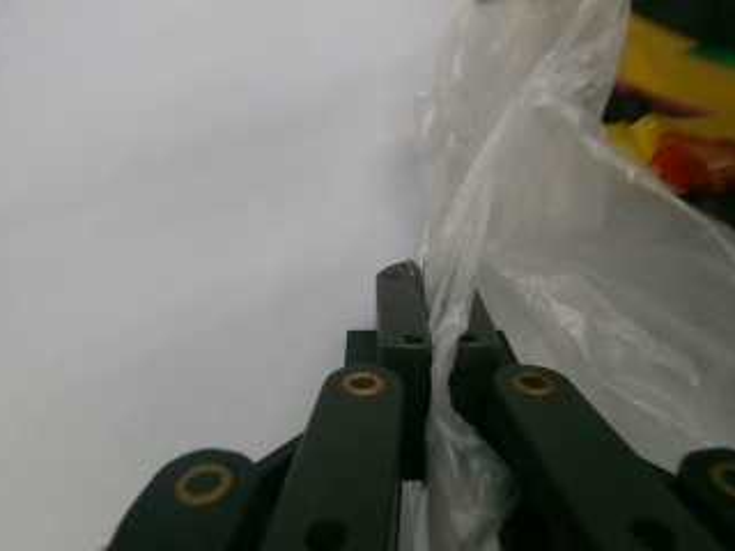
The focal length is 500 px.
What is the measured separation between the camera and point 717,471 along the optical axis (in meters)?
0.058

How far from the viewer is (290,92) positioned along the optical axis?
0.472 feet

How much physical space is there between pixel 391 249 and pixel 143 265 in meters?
0.060

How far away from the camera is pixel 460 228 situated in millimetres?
101

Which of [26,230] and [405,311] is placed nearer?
[405,311]

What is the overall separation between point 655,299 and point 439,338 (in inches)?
2.21

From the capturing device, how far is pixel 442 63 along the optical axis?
14.4 centimetres

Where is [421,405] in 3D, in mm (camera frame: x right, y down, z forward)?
(9, 20, 79)

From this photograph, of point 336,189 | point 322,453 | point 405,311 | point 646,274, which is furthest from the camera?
point 336,189

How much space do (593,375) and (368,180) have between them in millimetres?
72

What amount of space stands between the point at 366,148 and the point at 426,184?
25mm

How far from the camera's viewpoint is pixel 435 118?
0.131 meters

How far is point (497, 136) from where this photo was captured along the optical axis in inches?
4.19

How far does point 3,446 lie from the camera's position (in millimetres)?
102

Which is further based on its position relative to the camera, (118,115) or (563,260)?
(118,115)

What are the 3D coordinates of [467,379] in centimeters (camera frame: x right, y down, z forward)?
(1.6, 1.7, 8.0)

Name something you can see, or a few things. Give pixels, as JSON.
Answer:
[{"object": "film", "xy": [478, 230]}]

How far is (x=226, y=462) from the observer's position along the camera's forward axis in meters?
0.060
